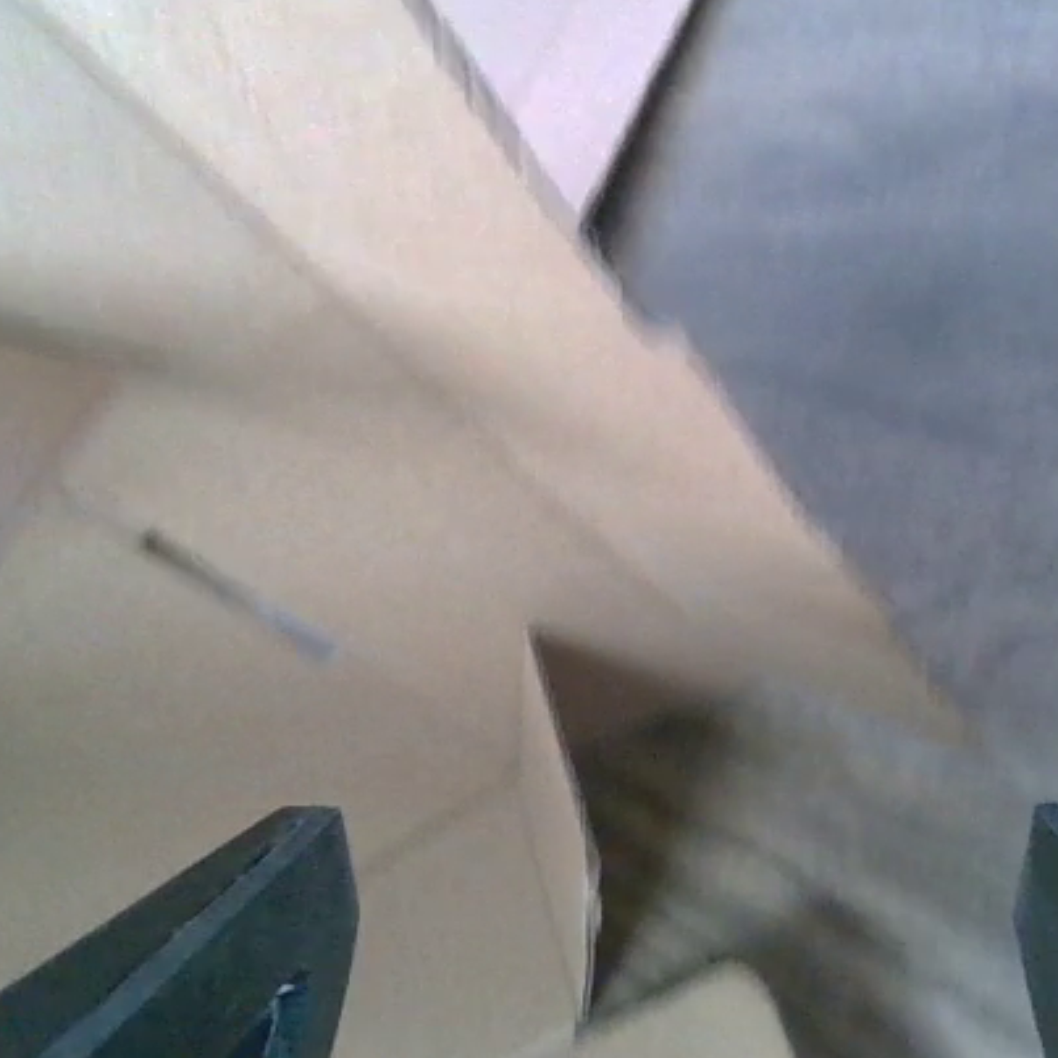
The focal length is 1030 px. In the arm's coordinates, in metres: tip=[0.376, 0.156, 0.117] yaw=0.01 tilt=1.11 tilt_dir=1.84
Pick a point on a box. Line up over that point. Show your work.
Box: pixel (311, 531)
Going straight down, the gripper lands at: (975, 1023)
Gap right in the image ~ -0.077 m
Gap up in the image ~ 0.068 m
Image right, in the arm's axes = (cos(yaw), sin(yaw)) = (cos(0.01), sin(0.01)) = (1.000, 0.010)
Image up, in the arm's axes = (-sin(yaw), cos(yaw)) = (-0.010, 1.000)
Move = gap right * image right + gap up * image up = -0.077 * (1.000, 0.010) + 0.068 * (-0.010, 1.000) = (-0.078, 0.067) m
Goal = tip + move = (0.376, 0.156) + (-0.078, 0.067) = (0.298, 0.223) m
Length of the move = sqrt((-0.078)**2 + 0.067**2) = 0.103 m
Lined up before the move (within 0.02 m)? 0.103 >= 0.02, so no
